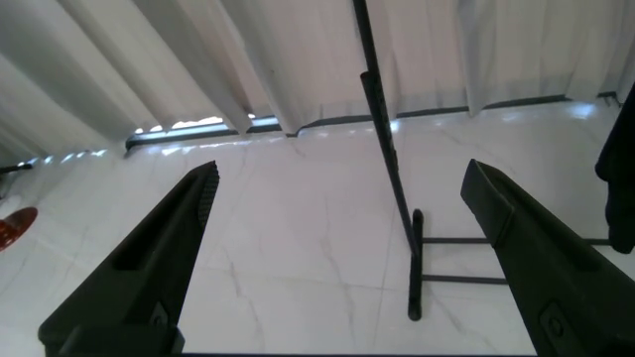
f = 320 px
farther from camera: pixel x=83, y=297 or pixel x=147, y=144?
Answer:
pixel x=147, y=144
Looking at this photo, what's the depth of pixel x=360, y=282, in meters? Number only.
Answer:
1.14
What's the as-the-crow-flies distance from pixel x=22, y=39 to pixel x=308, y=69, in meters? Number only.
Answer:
1.67
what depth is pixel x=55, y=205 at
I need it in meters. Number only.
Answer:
2.20
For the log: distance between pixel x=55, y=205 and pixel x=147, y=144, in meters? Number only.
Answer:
0.75
